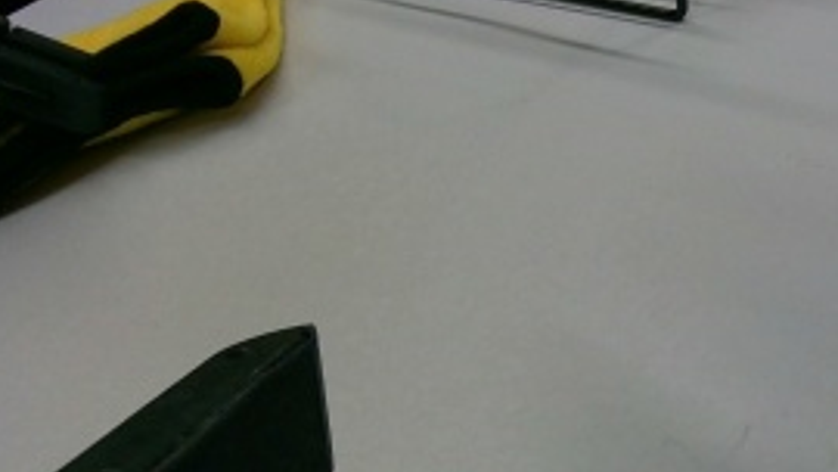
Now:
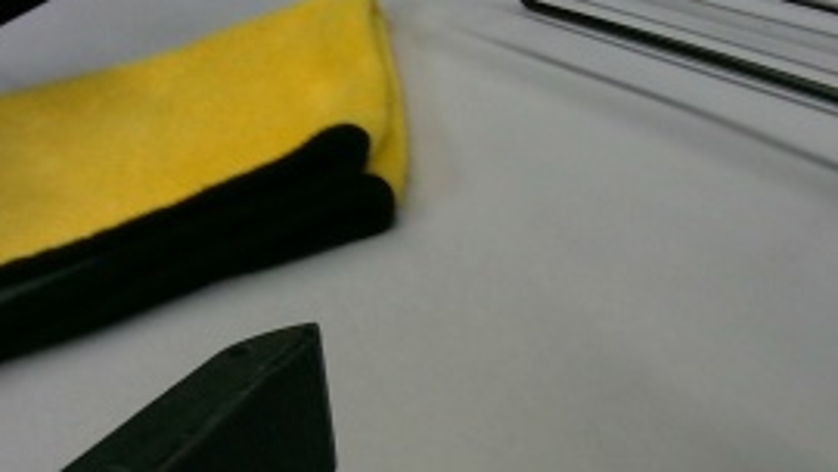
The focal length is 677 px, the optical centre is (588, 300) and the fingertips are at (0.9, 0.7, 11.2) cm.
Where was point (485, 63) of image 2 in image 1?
[349, 10]
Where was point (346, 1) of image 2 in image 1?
out of view
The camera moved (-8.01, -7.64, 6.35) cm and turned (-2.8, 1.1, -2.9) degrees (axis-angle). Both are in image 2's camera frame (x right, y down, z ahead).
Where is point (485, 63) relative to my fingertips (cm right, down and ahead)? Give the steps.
Match in image 1: (349, 10)
Lens distortion: small
With the camera's turn undone = (349, 10) rotated by (2.8, -1.1, 2.9) degrees = (345, -45)
Parallax in x = 345 - 485 = -140 px
Pixels from centre = 345 - 588 = -243 px
Depth = (focal length × move right - pixels from centre × move ahead) / parallax = (677 × (-8.01) - (-243) × 6.35) / (-140) = (-5422.77 - (-1543.05)) / (-140) = -3879.72 / (-140) = 27.7 cm
Right of the camera = (x - centre x) × depth / focal length = (485 - 588) × 27.7 / 677 = -4.2 cm
Down from the camera = (y - centre y) × depth / focal length = (63 - 300) × 27.7 / 677 = -9.7 cm
From the fingertips = (right, down, depth) - fingertips = (-4.2, -9.7, 27.7) - (0.9, 0.7, 11.2) = (-5.1, -10.4, 16.5) cm
Between the fingers? no
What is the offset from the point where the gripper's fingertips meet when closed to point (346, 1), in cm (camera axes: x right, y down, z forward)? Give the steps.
Match in image 1: out of view, so can't triangulate
Depth ≈ 29.8 cm
Right of the camera ≈ -10.8 cm
Down from the camera ≈ -13.3 cm
From the fingertips = (right, down, depth) - fingertips = (-10.8, -13.3, 29.8) - (0.9, 0.7, 11.2) = (-11.7, -14.0, 18.6) cm
Between the fingers? no
